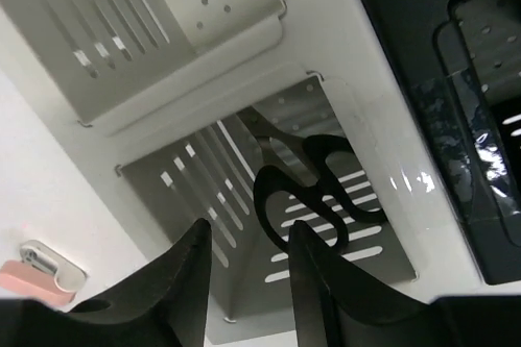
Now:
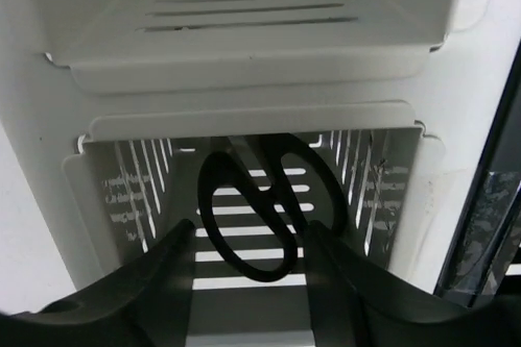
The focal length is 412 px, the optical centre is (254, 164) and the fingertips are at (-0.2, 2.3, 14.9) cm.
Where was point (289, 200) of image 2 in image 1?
[335, 189]
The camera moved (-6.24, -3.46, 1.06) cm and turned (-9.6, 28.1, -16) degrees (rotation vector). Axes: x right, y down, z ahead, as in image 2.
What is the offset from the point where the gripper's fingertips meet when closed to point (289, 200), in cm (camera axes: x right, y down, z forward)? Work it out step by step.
Same point in image 1: (335, 189)
Lens distortion: small
Corrected for the turn = (335, 189) rotated by (9.6, -28.1, 16) degrees = (130, 112)
Parallax in x = 130 - 289 = -159 px
Pixels from centre = 130 - 254 = -124 px
Depth = (focal length * move right - pixels from centre * move ahead) / parallax = (412 * (-6.24) - (-124) * 1.06) / (-159) = (-2570.88 - (-131.44)) / (-159) = -2439.44 / (-159) = 15.3 cm
Right of the camera = (x - centre x) * depth / focal length = (289 - 254) * 15.3 / 412 = 1.3 cm
Down from the camera = (y - centre y) * depth / focal length = (200 - 164) * 15.3 / 412 = 1.3 cm
Offset = (right, down, depth) - fingertips = (1.3, 1.3, 15.3) - (-0.2, 2.3, 14.9) = (1.5, -1.0, 0.4) cm
Between the fingers? maybe
